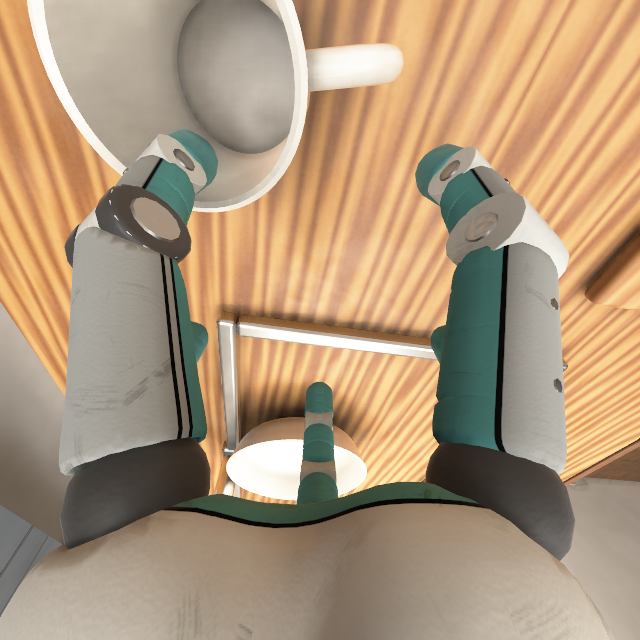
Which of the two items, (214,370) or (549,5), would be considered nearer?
(549,5)

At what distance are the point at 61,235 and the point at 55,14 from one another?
18.7 cm

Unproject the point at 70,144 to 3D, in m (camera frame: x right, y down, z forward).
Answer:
(-0.159, -0.112, 0.181)

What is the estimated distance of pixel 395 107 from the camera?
168mm

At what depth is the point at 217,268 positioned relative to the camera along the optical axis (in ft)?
0.778

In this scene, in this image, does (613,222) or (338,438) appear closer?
(613,222)

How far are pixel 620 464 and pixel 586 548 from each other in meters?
0.799

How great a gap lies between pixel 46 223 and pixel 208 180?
205 mm

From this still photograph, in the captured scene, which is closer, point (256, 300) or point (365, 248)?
point (365, 248)

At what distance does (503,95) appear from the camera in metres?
0.164

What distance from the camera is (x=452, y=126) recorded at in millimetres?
174

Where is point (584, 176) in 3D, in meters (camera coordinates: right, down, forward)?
(0.178, -0.097, 0.191)

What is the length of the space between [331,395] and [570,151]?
0.220 meters

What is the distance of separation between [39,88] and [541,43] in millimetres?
279

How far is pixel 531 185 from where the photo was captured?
19.5 cm

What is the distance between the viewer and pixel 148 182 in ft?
0.217

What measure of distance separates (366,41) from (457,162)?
123 millimetres

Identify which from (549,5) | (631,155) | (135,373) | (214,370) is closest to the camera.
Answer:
(135,373)

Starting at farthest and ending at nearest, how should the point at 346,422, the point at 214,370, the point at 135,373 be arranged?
the point at 346,422 > the point at 214,370 > the point at 135,373

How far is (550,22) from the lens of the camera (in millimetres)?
145

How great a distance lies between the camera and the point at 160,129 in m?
0.132

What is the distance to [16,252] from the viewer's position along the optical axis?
0.751 feet

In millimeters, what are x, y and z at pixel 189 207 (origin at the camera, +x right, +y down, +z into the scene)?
(-36, -31, 77)
